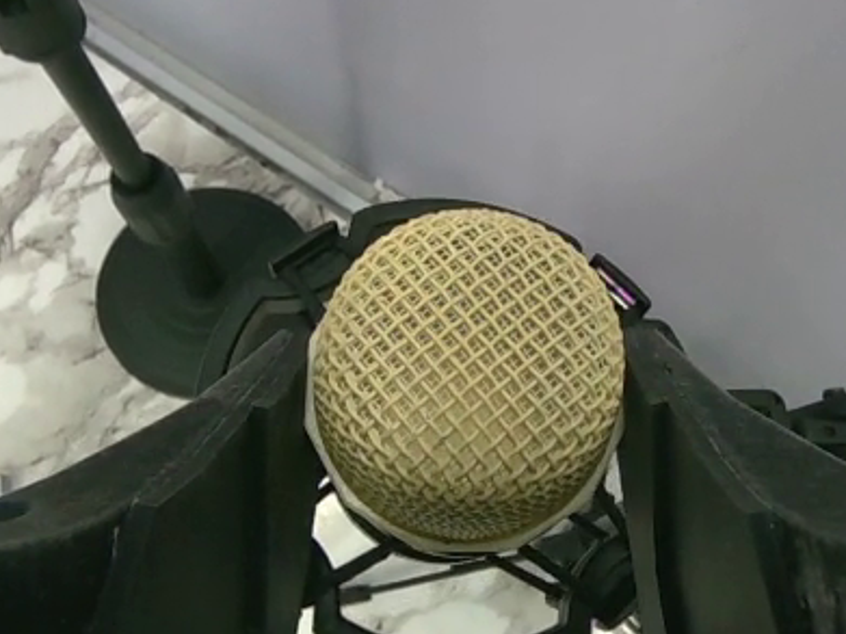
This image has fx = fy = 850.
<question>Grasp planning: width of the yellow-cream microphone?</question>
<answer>4.5cm</answer>
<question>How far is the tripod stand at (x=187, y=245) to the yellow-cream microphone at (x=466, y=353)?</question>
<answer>26.4cm</answer>
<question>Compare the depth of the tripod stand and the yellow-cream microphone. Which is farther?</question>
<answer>the tripod stand</answer>
